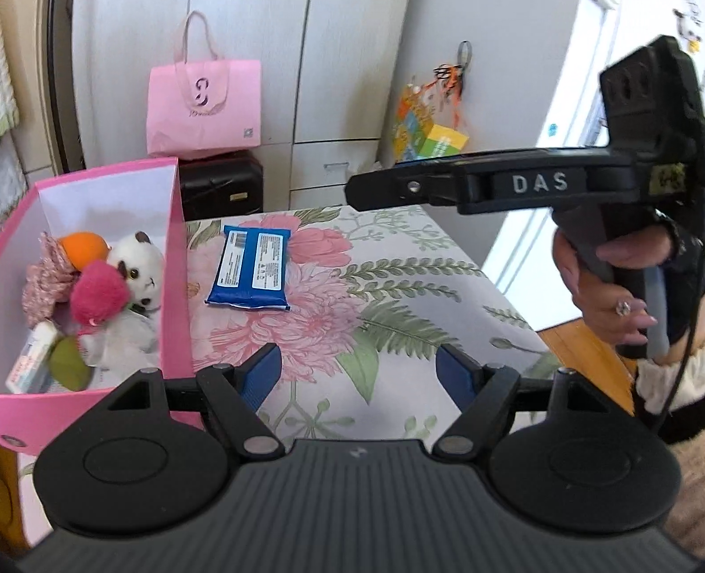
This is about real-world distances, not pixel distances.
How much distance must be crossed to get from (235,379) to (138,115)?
3.243ft

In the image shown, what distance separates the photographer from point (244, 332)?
1.006ft

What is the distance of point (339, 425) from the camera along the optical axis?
0.256m

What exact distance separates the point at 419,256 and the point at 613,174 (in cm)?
35.0

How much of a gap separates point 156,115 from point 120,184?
21.11 inches

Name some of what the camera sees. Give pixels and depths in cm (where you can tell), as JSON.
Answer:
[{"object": "pink pompom", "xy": [98, 292], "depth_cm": 20.9}, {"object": "blue wipes pack", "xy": [251, 269], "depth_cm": 34.2}, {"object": "floral tablecloth", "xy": [397, 282], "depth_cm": 39.3}, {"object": "small white carton", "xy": [30, 362]}, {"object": "white plush dog", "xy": [142, 269], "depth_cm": 25.6}, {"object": "orange ball", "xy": [82, 247], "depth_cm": 23.3}]

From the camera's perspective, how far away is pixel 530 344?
0.356m

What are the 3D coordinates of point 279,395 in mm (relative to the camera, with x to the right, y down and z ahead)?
(-62, 93, 267)

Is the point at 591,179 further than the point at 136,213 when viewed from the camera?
No

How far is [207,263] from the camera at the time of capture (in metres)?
0.364

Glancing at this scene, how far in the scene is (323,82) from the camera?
3.009ft

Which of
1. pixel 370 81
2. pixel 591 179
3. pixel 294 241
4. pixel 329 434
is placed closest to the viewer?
pixel 591 179

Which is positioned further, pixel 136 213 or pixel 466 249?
pixel 466 249

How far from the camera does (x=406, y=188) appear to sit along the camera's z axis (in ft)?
0.439

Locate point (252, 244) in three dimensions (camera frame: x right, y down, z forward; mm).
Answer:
(-114, -47, 365)

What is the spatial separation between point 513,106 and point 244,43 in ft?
2.442

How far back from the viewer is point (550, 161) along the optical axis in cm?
10.0

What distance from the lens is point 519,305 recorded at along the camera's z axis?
1.044m
